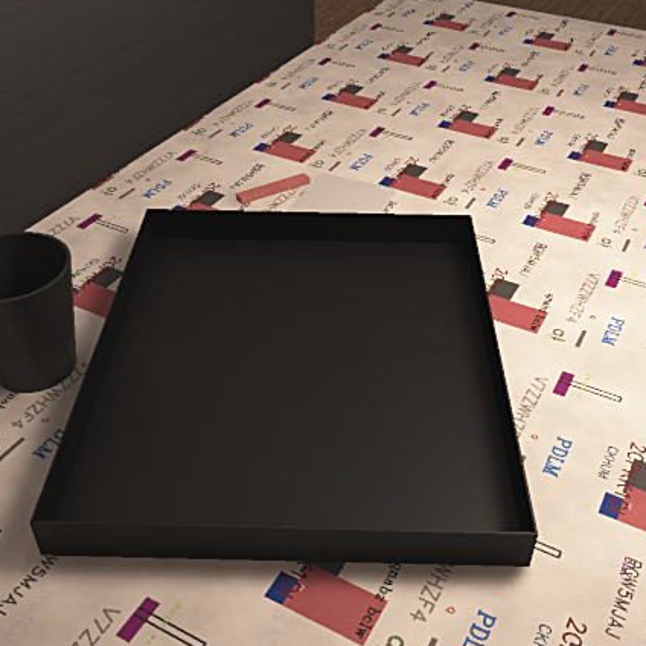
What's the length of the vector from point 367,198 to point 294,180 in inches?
3.2 in

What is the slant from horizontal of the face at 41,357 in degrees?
82 degrees

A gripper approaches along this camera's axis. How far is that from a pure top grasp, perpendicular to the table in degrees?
51 degrees

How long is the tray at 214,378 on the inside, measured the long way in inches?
14.0 in

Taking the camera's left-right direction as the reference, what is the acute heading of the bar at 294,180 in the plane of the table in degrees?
33 degrees

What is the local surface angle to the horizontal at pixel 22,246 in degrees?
82 degrees

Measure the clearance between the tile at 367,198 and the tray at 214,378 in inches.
0.6 in

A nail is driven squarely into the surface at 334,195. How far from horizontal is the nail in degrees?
90 degrees

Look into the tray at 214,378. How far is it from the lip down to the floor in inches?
1.2 in

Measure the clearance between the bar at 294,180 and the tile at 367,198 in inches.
0.2 in

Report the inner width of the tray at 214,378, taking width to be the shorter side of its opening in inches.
11.8 in

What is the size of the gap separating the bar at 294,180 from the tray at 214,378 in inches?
2.5 in

